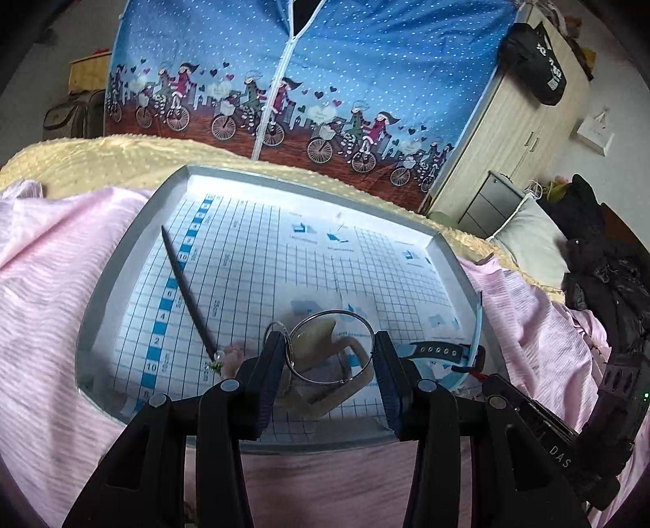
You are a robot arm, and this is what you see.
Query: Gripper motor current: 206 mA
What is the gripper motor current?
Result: The gripper motor current is 206 mA.
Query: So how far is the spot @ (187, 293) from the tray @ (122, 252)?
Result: 6cm
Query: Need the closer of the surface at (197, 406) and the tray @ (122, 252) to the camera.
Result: the surface at (197, 406)
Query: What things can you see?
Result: Tray, watch, dark stick, pink bedding, pillow, cabinet, black cap, patterned fabric, gripper.
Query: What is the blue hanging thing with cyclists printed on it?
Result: It looks like a curtain or fabric cover.
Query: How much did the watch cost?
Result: I can't tell its price from the photo.
